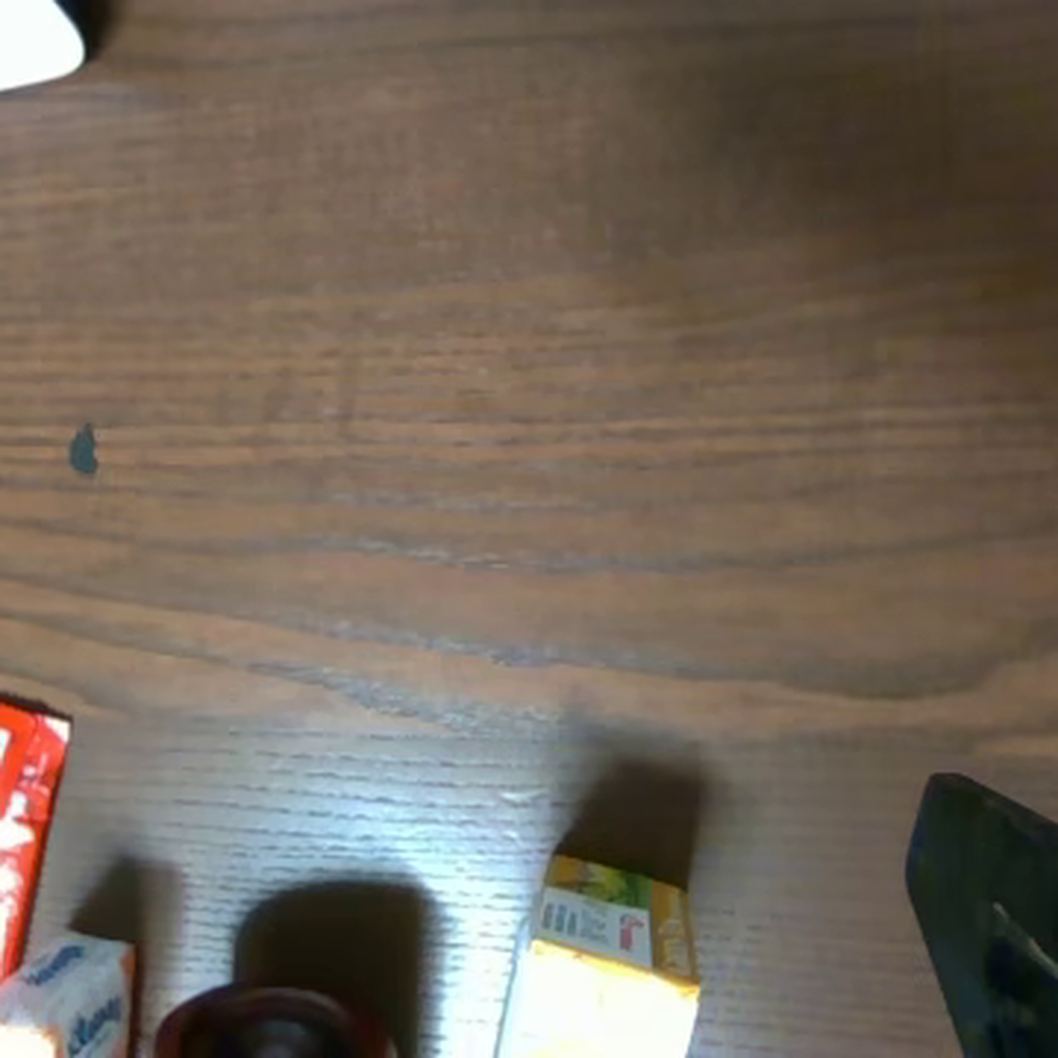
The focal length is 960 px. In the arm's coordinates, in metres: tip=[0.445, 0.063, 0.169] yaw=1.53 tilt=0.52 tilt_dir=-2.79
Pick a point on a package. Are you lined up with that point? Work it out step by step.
Package: at (603, 985)
Where the gripper would land: (545, 678)
Error right in the picture ≈ 0.017 m
Error up in the picture ≈ -0.061 m
Picture right, in the arm's axes = (cos(yaw), sin(yaw)) = (cos(1.53), sin(1.53)) = (0.041, 0.999)
Picture up, in the arm's axes = (-sin(yaw), cos(yaw)) = (-0.999, 0.041)
Move = error right × picture right + error up × picture up = 0.017 × (0.041, 0.999) + (-0.061) × (-0.999, 0.041) = (0.062, 0.014) m
Target = tip + move = (0.445, 0.063) + (0.062, 0.014) = (0.507, 0.077) m
Length of the move = √(0.062² + 0.014²) = 0.064 m
Lined up (within 0.02 m)? 0.064 ≥ 0.02, so no
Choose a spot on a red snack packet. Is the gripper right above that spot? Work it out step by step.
Red snack packet: at (16, 736)
Where the gripper would land: (545, 678)
Error right in the picture ≈ -0.165 m
Error up in the picture ≈ -0.023 m
Picture right, in the arm's axes = (cos(yaw), sin(yaw)) = (cos(1.53), sin(1.53)) = (0.041, 0.999)
Picture up, in the arm's axes = (-sin(yaw), cos(yaw)) = (-0.999, 0.041)
Move = error right × picture right + error up × picture up = -0.165 × (0.041, 0.999) + (-0.023) × (-0.999, 0.041) = (0.016, -0.166) m
Target = tip + move = (0.445, 0.063) + (0.016, -0.166) = (0.461, -0.103) m
Length of the move = √(0.016² + (-0.166)²) = 0.167 m
Lined up (within 0.02 m)? 0.167 ≥ 0.02, so no
